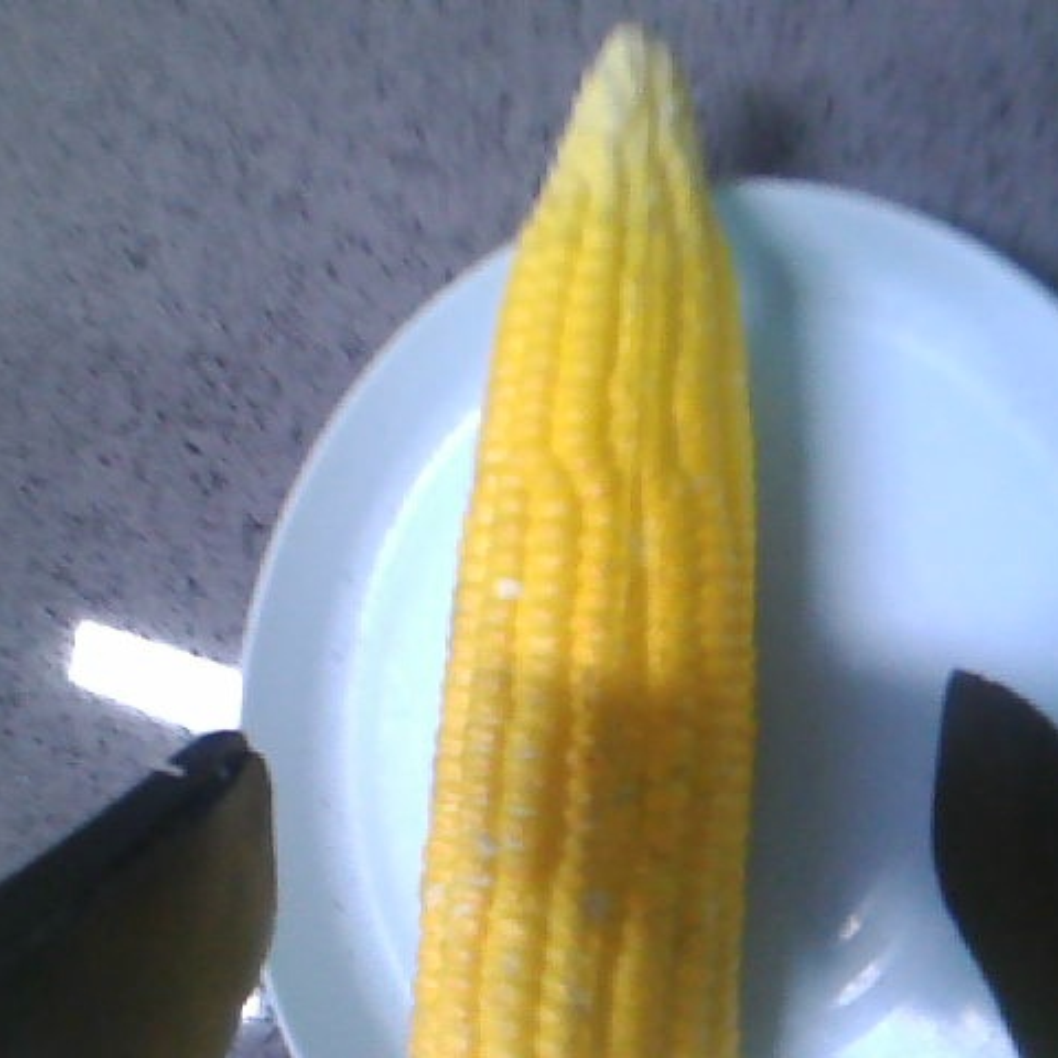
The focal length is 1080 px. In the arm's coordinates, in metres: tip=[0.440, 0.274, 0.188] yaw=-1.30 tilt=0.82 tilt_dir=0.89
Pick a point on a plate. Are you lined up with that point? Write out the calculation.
Plate: pixel (984, 505)
Where the gripper would land if lowered vertically: (763, 801)
Error right in the image ≈ 0.027 m
Error up in the image ≈ 0.043 m
Image right, in the arm's axes = (cos(yaw), sin(yaw)) = (cos(-1.30), sin(-1.30)) = (0.267, -0.964)
Image up, in the arm's axes = (-sin(yaw), cos(yaw)) = (0.964, 0.267)
Move = error right × image right + error up × image up = 0.027 × (0.267, -0.964) + 0.043 × (0.964, 0.267) = (0.049, -0.015) m
Goal = tip + move = (0.440, 0.274) + (0.049, -0.015) = (0.489, 0.259) m
Distance to move = √(0.049² + (-0.015)²) = 0.051 m
Lined up (within 0.02 m)? 0.051 ≥ 0.02, so no
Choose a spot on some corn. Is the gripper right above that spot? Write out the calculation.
Corn: pixel (591, 776)
Where the gripper would land if lowered vertically: (763, 801)
Error right in the image ≈ -0.017 m
Error up in the image ≈ 0.004 m
Image right, in the arm's axes = (cos(yaw), sin(yaw)) = (cos(-1.30), sin(-1.30)) = (0.267, -0.964)
Image up, in the arm's axes = (-sin(yaw), cos(yaw)) = (0.964, 0.267)
Move = error right × image right + error up × image up = -0.017 × (0.267, -0.964) + 0.004 × (0.964, 0.267) = (-0.001, 0.017) m
Goal = tip + move = (0.440, 0.274) + (-0.001, 0.017) = (0.439, 0.291) m
Distance to move = √((-0.001)² + 0.017²) = 0.017 m
Lined up (within 0.02 m)? 0.017 < 0.02, so yes
